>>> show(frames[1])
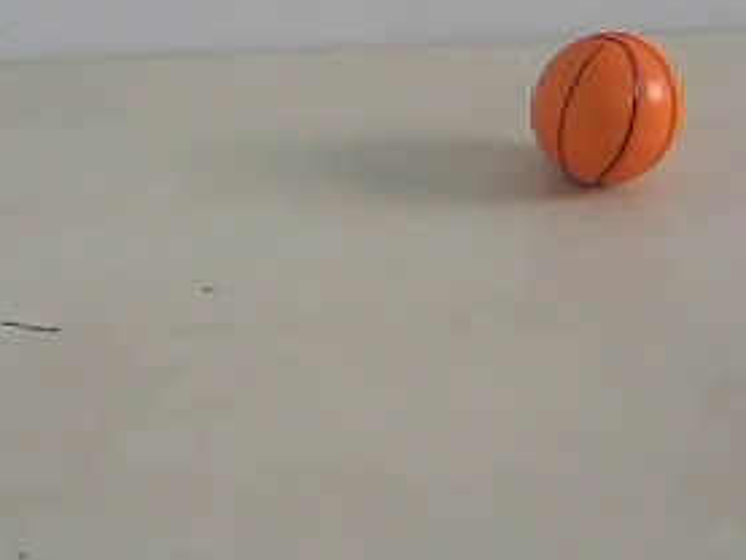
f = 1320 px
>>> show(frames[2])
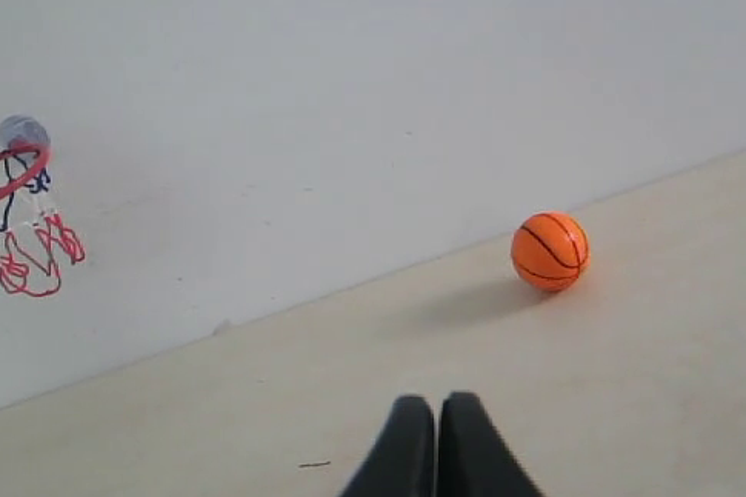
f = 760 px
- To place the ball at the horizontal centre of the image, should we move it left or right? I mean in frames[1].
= left
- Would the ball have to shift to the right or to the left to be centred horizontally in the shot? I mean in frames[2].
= left
